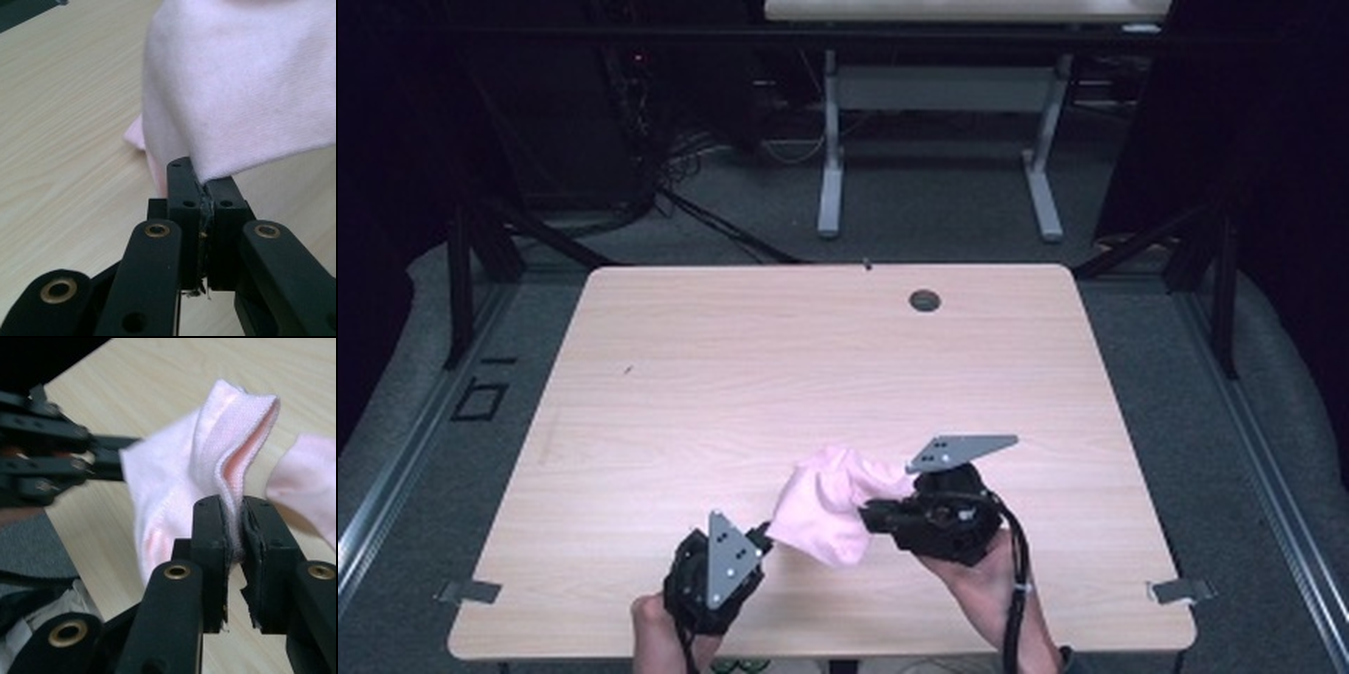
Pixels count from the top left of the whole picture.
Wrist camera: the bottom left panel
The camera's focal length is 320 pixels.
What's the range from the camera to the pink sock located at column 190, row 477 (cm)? 16 centimeters
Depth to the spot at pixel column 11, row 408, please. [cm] 20 centimeters
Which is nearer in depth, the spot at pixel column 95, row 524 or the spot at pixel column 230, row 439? the spot at pixel column 230, row 439
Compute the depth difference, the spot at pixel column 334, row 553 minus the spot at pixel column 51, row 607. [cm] -12 centimeters
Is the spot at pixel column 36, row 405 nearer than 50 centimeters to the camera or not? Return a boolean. true
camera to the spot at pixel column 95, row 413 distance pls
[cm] 40 centimeters
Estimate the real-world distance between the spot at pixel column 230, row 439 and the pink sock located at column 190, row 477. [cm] 4 centimeters
